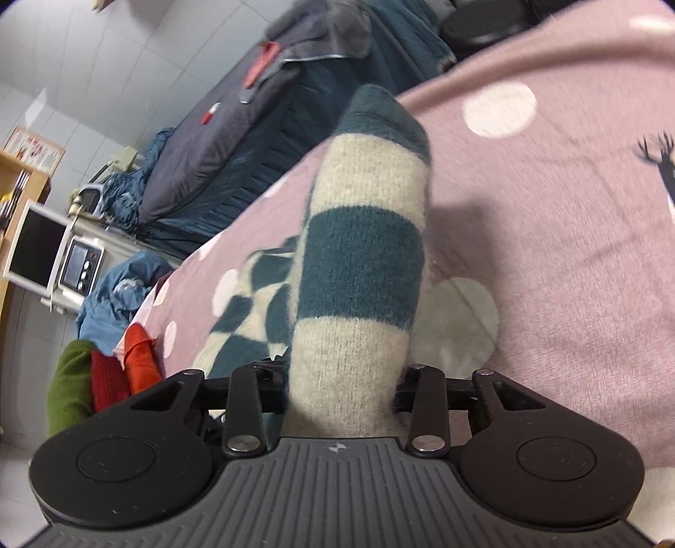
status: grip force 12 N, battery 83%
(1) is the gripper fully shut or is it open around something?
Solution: open, around some fabric
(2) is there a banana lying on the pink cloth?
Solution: no, there isn't
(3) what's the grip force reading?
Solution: 12 N
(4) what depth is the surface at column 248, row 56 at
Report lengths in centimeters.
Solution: roughly 100.1 cm
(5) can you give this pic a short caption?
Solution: gripper holding patterned knit fabric above a pink cloth
